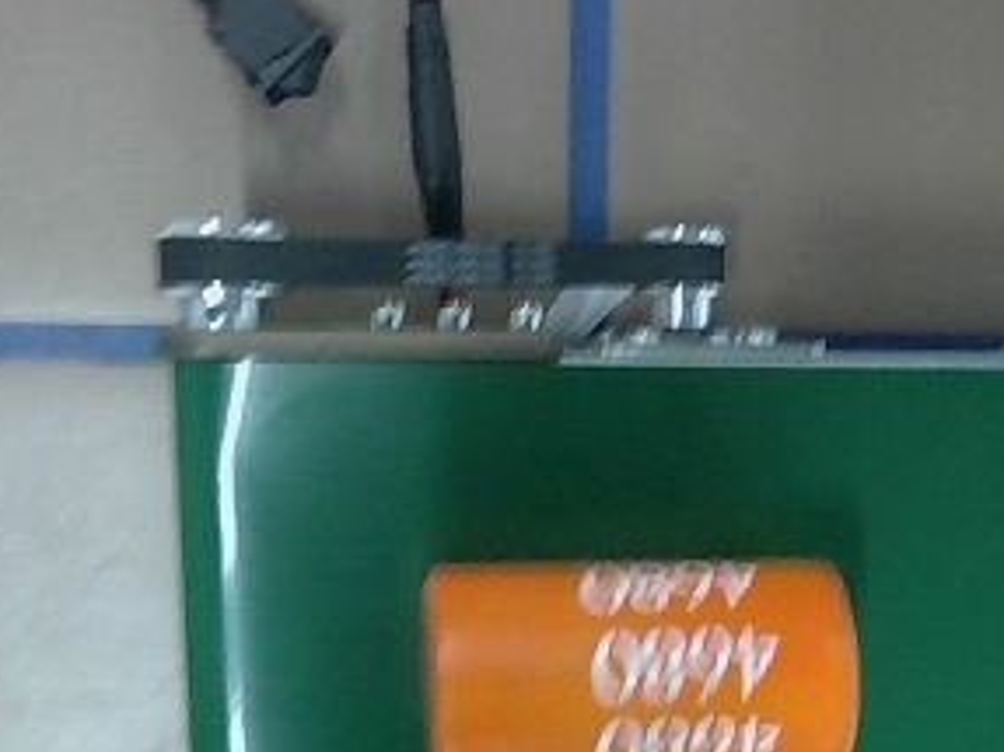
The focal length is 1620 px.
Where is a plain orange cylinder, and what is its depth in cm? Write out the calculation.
Pixel: (613, 676)
Endpoints: (429, 685), (859, 677)
Apparent span = √((859 − 429)² + (685 − 677)²) = 430 px
Real span ≈ 8.3 cm
Depth = focal length × real span / apparent span = 1620 × 8.3 / 430 = 31.3 cm
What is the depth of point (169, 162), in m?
0.39
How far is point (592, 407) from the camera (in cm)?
33.2
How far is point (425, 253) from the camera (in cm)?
33.5
